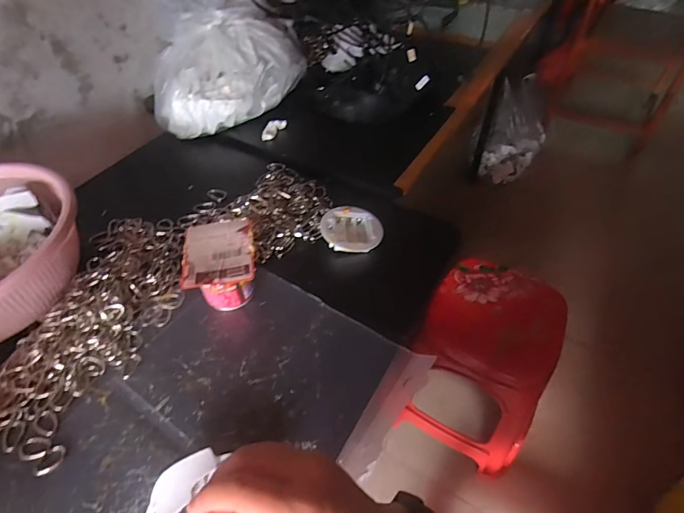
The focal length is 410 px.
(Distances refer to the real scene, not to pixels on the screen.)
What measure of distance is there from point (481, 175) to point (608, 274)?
0.831 m

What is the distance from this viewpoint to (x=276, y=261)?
581 mm

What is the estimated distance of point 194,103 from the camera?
2.449 ft

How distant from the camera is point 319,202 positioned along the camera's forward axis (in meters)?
0.641

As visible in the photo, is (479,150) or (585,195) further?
(585,195)

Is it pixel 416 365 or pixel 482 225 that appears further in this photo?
pixel 482 225

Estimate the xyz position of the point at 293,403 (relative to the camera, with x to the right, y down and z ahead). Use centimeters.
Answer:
(-5.2, 15.7, 43.9)

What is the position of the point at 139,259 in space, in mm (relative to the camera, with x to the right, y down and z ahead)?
(-273, 4, 555)

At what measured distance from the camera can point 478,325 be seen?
0.868m

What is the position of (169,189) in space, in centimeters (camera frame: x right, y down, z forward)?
(-32.9, -12.7, 78.6)

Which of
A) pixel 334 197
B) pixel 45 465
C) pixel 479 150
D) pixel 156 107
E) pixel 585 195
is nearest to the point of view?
pixel 45 465

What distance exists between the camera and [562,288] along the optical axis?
2.203 metres

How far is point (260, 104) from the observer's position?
776 mm

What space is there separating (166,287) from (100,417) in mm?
168

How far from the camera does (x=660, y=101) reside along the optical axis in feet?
6.929

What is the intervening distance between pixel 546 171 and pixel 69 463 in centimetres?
235.6

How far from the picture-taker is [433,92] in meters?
0.789

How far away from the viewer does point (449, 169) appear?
190.8cm

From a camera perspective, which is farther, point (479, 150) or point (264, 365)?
point (479, 150)

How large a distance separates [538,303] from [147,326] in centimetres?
76.1

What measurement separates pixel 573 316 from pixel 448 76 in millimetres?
1790

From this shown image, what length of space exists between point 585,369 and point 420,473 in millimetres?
703

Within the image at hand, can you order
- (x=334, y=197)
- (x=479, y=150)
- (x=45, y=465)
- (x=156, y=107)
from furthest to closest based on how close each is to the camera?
(x=479, y=150) > (x=156, y=107) > (x=334, y=197) > (x=45, y=465)
